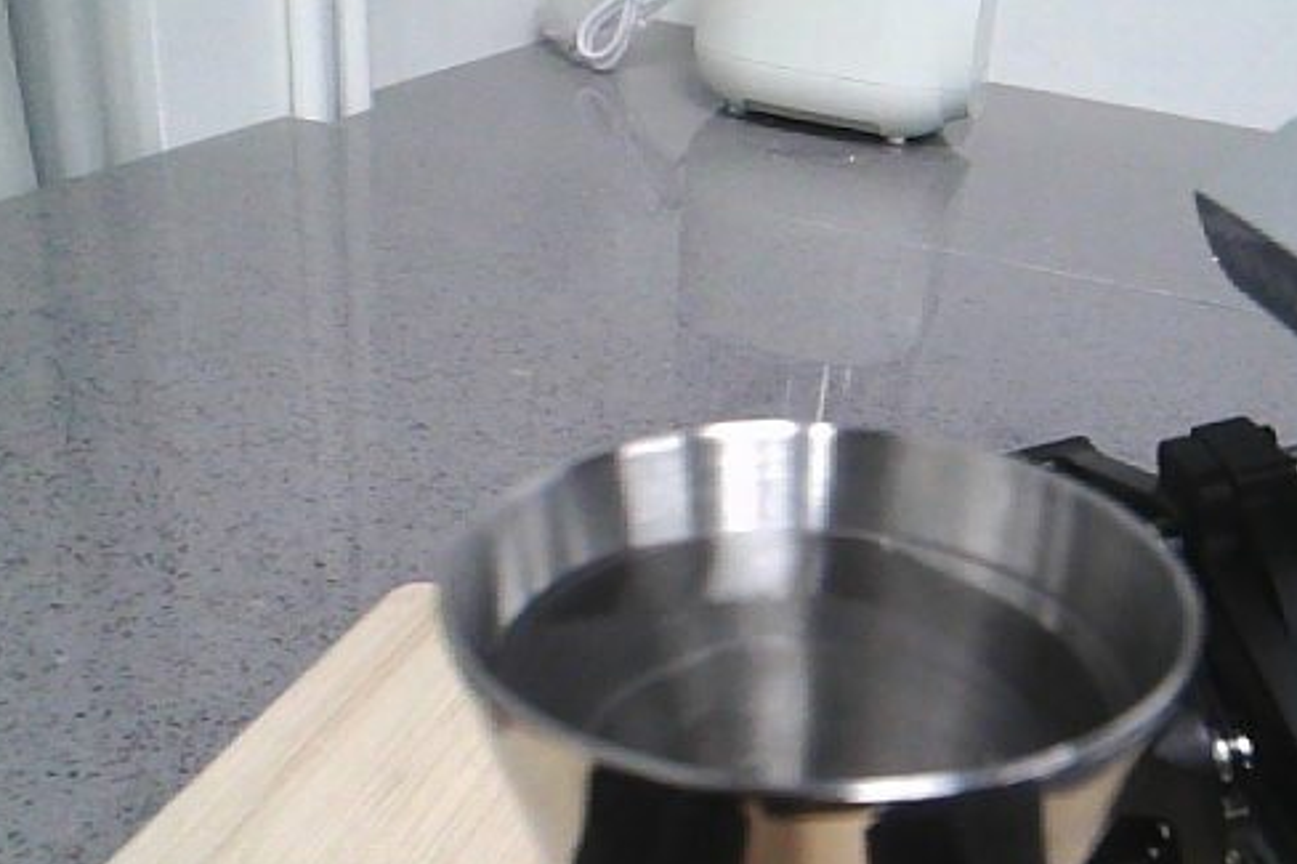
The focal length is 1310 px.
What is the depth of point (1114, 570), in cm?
9.1
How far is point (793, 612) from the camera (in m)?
0.105
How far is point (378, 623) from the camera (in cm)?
31.7
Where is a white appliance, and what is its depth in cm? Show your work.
Position in the image: (851, 41)
Edges: (697, 47), (987, 47)
Apparent size = 987 − 697 = 290 px
Actual size ≈ 20.8 cm
Distance from the camera = focal length × actual size ÷ apparent size = 1310 × 20.8 ÷ 290 = 94.0 cm
